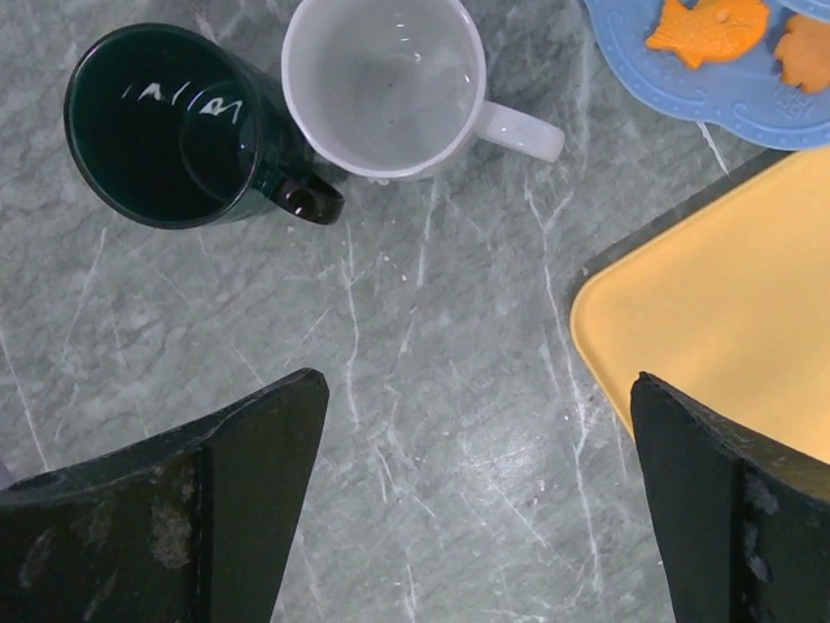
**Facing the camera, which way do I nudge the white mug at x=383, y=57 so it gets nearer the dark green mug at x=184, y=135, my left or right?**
Right.

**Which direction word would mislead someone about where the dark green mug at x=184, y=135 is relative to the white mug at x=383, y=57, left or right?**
Right.

